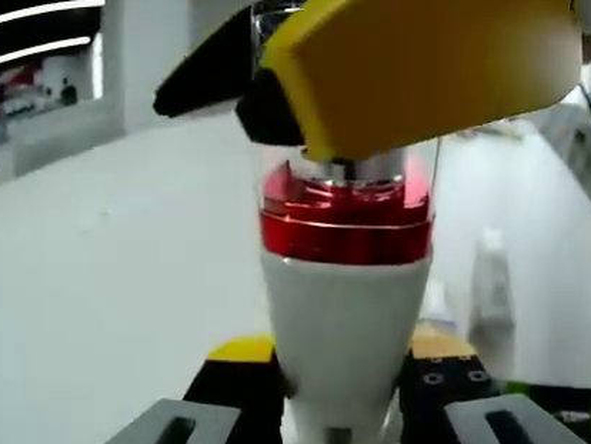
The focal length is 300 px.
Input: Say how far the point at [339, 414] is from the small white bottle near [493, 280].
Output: 147 mm.
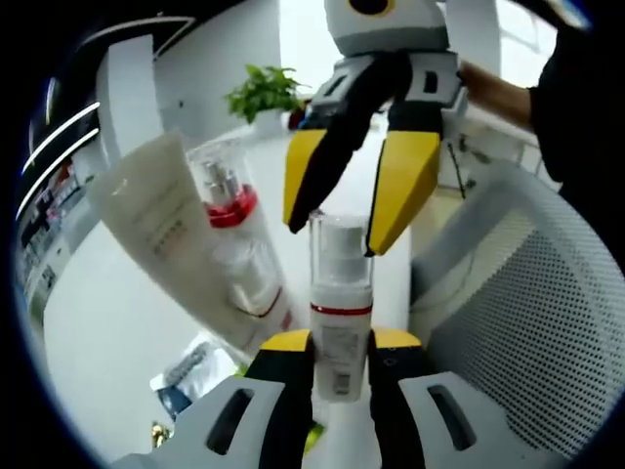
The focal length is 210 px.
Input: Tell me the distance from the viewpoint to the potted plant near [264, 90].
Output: 675 mm.
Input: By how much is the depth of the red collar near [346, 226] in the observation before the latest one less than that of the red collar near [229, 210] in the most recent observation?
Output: 55 mm.
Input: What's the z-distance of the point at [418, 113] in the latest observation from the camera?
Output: 66 mm.
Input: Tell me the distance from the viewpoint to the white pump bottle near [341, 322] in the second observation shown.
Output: 87 mm.
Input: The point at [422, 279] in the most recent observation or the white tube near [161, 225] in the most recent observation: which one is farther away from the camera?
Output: The point at [422, 279] in the most recent observation.
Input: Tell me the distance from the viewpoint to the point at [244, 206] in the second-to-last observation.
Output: 356 mm.
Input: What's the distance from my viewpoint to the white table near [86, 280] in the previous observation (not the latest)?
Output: 228 mm.
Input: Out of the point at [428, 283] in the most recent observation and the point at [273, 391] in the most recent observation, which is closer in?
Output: The point at [273, 391] in the most recent observation.
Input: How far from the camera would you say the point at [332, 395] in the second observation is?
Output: 95 mm.
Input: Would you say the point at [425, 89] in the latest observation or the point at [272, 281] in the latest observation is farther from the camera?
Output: The point at [272, 281] in the latest observation.
